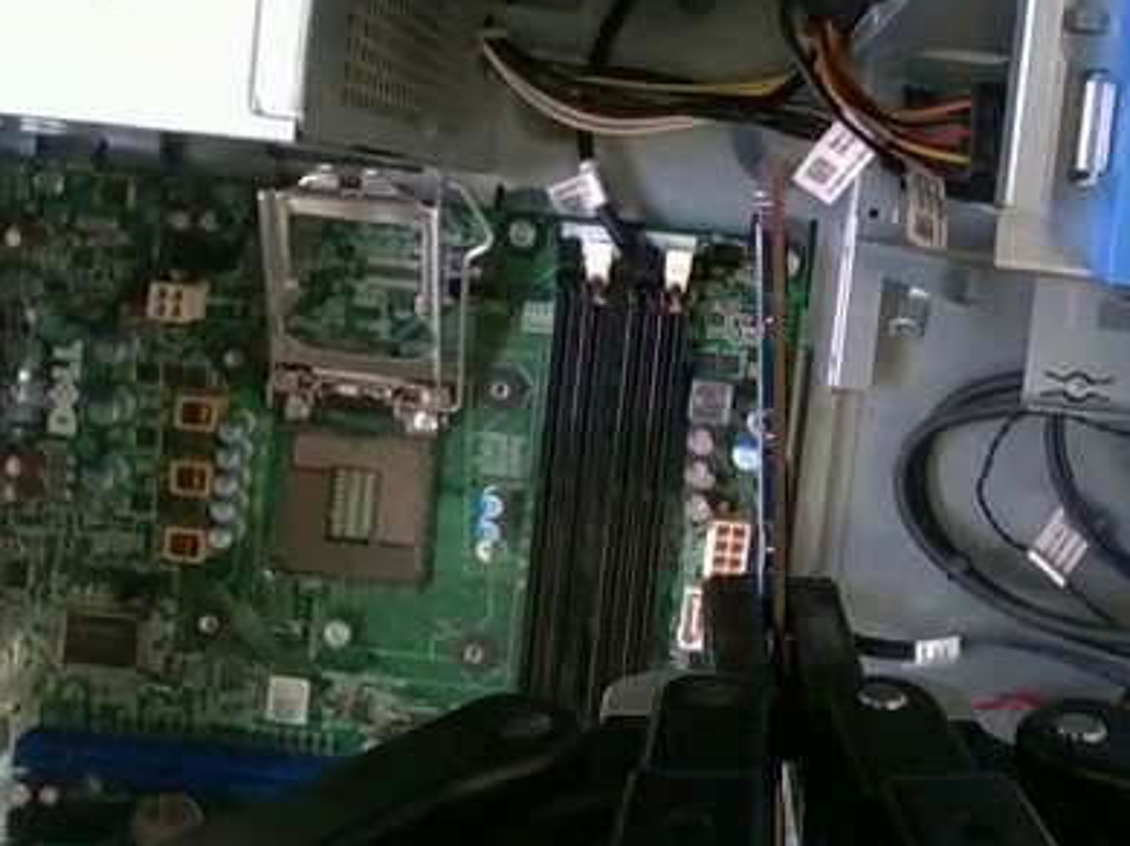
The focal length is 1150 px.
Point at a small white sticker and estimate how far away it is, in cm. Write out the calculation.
Pixel: (838, 160)
Endpoints: (806, 190), (859, 137)
Apparent size = sqrt((859 - 806)^2 + (190 - 137)^2) = 75 px
Actual size: about 1.9 cm
Distance from the camera = focal length * actual size / apparent size = 1150 * 1.9 / 75 = 29.1 cm
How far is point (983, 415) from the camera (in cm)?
32.0
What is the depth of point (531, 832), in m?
0.101
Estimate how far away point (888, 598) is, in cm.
33.5
